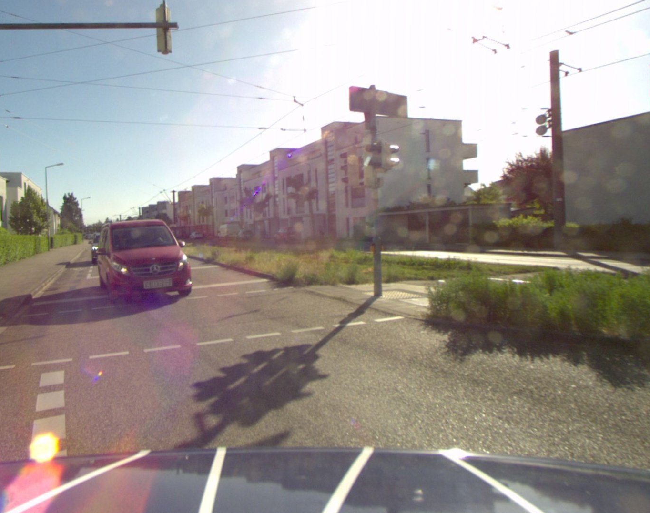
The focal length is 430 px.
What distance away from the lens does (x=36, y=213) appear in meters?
36.4

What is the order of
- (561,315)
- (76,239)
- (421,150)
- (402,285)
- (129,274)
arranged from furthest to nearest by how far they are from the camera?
(76,239) → (421,150) → (402,285) → (129,274) → (561,315)

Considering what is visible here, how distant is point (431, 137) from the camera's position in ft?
159

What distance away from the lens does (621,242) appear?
23.0 m

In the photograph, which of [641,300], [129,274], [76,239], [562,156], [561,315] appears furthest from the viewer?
[76,239]

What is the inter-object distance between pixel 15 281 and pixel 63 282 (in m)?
1.64

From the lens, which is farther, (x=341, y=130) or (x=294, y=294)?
(x=341, y=130)

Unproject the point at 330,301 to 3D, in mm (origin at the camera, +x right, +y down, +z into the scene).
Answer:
(-12, 964, 9760)

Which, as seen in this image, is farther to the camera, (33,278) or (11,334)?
(33,278)

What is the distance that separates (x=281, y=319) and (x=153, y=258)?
343cm

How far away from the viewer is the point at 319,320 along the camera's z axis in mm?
7946

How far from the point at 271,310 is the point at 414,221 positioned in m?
33.2

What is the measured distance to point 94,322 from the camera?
7835 millimetres

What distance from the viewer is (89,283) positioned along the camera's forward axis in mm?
13792

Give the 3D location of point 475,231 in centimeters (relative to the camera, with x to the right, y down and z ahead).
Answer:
(861, -162, 2966)

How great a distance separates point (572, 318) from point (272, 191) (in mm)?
61501

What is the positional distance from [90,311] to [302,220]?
45628 mm

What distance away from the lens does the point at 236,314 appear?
27.9 ft

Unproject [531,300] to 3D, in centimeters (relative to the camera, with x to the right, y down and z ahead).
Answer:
(291, 63, 752)

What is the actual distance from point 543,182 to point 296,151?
3404 centimetres

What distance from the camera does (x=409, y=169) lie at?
156 feet

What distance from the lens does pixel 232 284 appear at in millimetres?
12593

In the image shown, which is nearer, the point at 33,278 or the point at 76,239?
the point at 33,278
